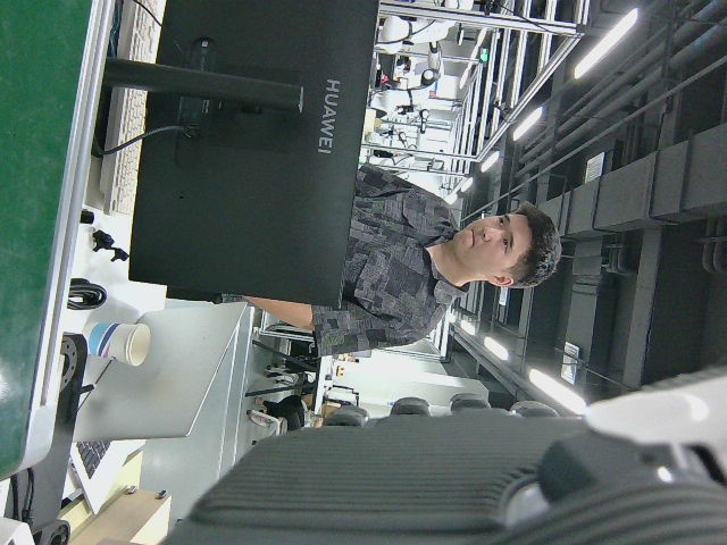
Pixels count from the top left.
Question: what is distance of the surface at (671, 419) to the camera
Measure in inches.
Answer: 3.0 in.

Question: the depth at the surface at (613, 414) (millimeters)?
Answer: 81 mm.

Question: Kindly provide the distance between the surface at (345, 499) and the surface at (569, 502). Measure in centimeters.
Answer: 3.2 cm.

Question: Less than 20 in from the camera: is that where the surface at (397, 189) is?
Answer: No.

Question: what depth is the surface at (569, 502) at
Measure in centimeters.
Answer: 6.8 cm.

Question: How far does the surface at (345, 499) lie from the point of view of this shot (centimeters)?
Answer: 8.0 cm.

